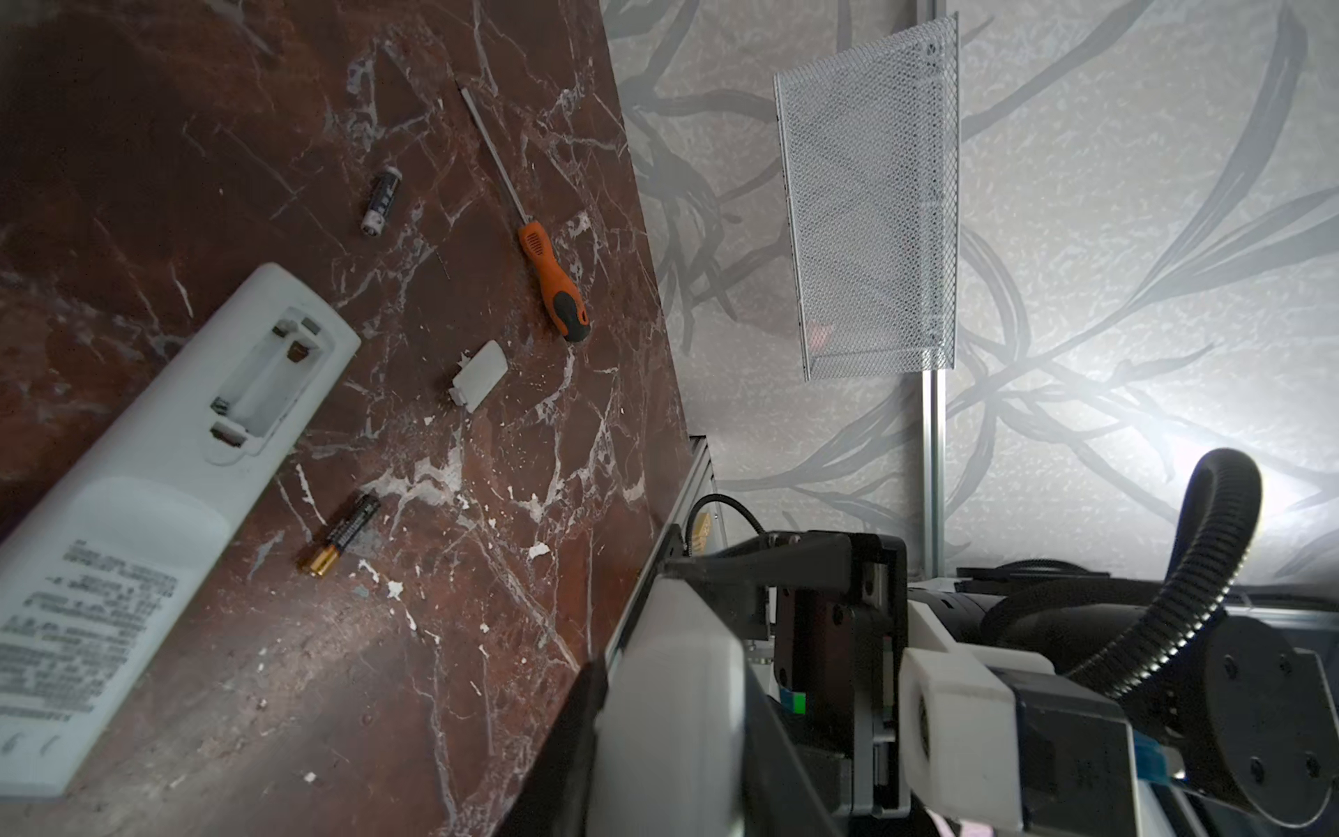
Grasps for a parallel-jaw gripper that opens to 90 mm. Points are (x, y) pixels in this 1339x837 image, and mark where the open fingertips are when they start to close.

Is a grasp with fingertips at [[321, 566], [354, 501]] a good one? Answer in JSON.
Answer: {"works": false, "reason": "too_narrow"}

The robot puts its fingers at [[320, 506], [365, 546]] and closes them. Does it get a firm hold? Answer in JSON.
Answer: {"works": true}

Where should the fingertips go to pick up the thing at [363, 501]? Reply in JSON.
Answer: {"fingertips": [[313, 513], [361, 550]]}

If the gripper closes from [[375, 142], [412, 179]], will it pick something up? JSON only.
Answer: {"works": false, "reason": "misses"}

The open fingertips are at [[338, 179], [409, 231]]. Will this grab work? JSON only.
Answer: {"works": true}

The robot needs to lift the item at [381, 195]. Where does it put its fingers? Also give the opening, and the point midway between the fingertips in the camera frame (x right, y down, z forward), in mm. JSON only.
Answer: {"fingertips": [[351, 181], [400, 222]], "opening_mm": 31, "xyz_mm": [-168, -116, 272]}

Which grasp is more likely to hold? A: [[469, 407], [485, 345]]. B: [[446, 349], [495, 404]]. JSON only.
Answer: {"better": "B", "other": "too_narrow"}

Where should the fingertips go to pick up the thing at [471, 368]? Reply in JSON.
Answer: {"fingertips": [[461, 345], [492, 404]]}

